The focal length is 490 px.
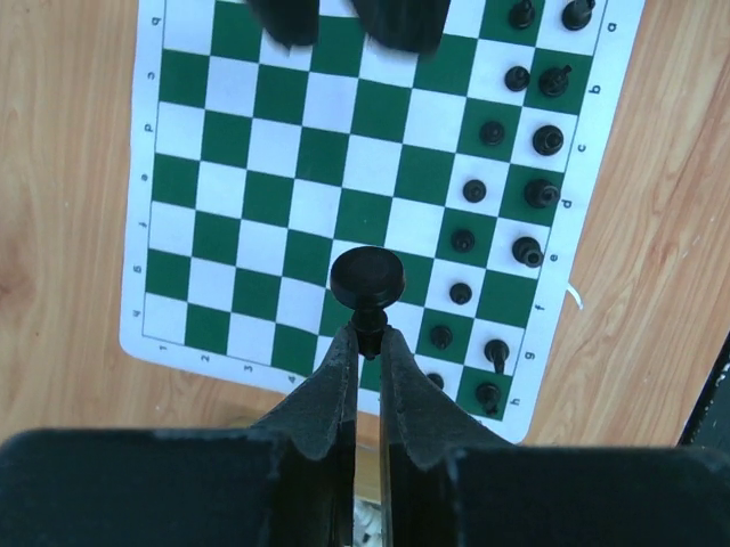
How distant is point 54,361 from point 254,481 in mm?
480

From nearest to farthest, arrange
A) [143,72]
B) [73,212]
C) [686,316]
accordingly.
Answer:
[686,316], [143,72], [73,212]

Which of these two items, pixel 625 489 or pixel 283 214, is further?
pixel 283 214

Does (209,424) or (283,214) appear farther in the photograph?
(209,424)

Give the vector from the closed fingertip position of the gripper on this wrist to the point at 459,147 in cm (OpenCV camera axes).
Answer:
(6.2, -10.5, 18.6)

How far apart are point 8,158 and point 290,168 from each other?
0.773 feet

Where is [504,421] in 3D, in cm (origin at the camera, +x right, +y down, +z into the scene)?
(10.5, 11.1, 36.6)

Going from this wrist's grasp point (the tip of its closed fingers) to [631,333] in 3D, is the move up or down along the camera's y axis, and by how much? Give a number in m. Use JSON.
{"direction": "down", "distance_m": 0.023}

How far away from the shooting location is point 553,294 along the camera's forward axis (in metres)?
0.342

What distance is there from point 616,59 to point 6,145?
455 mm

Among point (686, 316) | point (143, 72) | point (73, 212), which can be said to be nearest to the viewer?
point (686, 316)

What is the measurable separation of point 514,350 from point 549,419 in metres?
0.061

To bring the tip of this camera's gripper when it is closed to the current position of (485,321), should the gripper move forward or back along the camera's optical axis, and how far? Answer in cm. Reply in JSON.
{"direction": "forward", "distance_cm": 20.6}

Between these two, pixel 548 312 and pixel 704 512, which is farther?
pixel 548 312

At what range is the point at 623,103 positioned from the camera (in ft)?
1.025

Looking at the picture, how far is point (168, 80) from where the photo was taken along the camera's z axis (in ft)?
1.187

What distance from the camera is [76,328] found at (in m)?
0.419

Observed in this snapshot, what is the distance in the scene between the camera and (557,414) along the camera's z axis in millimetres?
360

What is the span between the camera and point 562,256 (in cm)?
33.6

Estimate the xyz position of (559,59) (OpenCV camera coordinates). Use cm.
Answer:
(12.5, -13.8, 31.4)

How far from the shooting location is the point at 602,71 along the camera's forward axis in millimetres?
310

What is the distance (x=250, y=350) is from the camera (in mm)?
393

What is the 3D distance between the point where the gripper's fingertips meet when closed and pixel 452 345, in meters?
0.225

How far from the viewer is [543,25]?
12.26 inches

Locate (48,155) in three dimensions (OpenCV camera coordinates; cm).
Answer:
(-24.9, -9.3, 39.2)

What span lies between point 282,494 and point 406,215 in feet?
1.066

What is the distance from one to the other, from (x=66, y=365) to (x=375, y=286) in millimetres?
408
